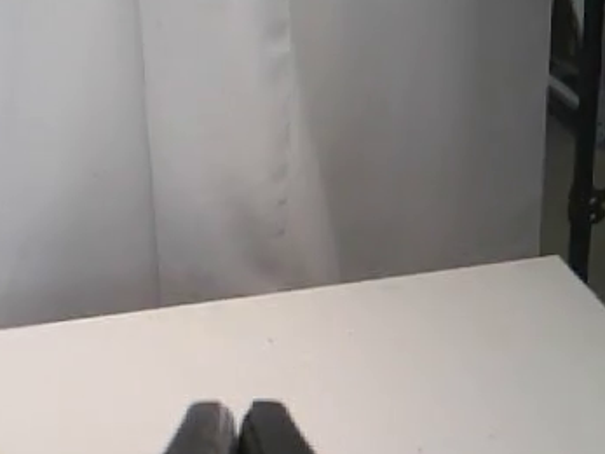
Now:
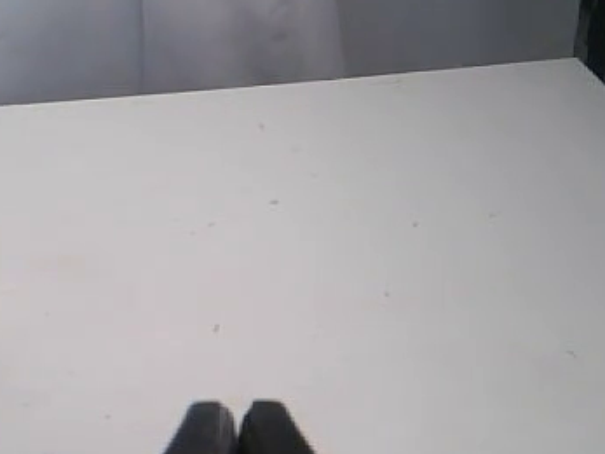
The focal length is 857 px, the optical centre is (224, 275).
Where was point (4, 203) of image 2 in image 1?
[36, 438]
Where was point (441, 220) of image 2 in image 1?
[441, 442]
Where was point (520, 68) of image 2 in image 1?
[503, 267]
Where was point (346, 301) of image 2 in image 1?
out of view
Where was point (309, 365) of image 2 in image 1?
out of view
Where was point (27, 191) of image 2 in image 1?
[56, 423]
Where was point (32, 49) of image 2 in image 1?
[52, 256]
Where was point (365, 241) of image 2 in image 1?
out of view
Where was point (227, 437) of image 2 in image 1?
on the gripper
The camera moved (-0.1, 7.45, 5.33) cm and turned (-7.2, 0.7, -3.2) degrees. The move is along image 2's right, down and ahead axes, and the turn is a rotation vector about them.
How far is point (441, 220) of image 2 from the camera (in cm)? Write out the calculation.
In image 1: (441, 442)
Lens distortion: small
With the camera's turn undone = (441, 442) rotated by (7.2, -0.7, 3.2) degrees = (420, 343)
Shift in y = 343 − 220 = 123 px
Pixels from centre = 343 − 275 = 68 px
Depth = (focal length × move down − pixels from centre × move ahead) ÷ shift = (857 × 7.45 − 68 × 5.33) ÷ 123 = (6384.65 − 362.44) ÷ 123 = 6022.21 ÷ 123 = 49.0 cm
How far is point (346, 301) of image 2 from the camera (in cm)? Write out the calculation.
In image 1: out of view, so can't triangulate
Depth by eye ≈ 44.0 cm
